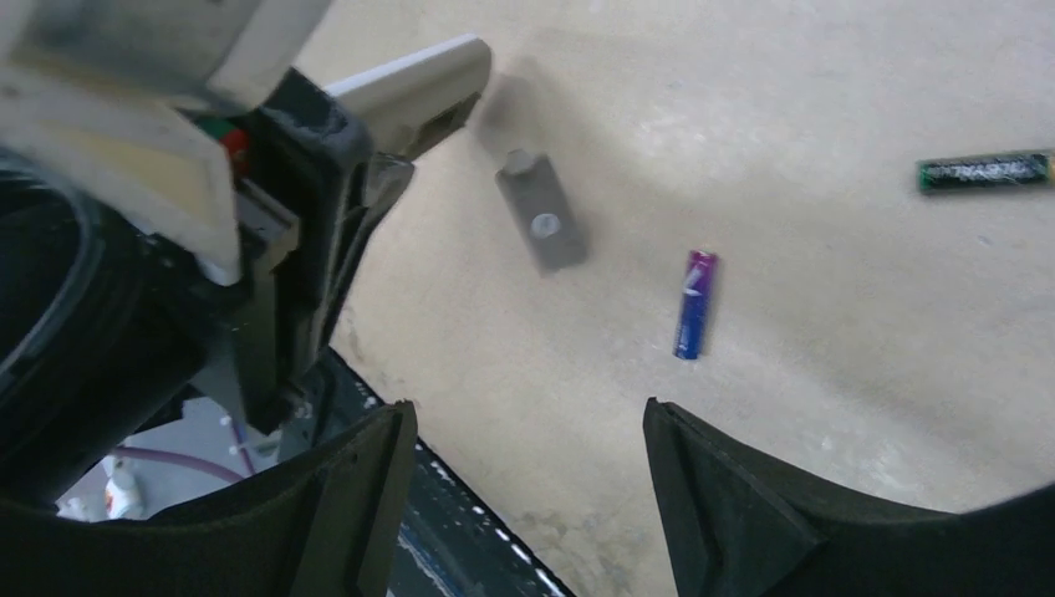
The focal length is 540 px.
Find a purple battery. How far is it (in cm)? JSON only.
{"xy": [701, 268], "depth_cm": 20.8}
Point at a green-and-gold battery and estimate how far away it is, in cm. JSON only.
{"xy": [1002, 171], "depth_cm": 15.0}
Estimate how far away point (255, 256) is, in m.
0.08
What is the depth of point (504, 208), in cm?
27.7
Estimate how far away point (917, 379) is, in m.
0.17
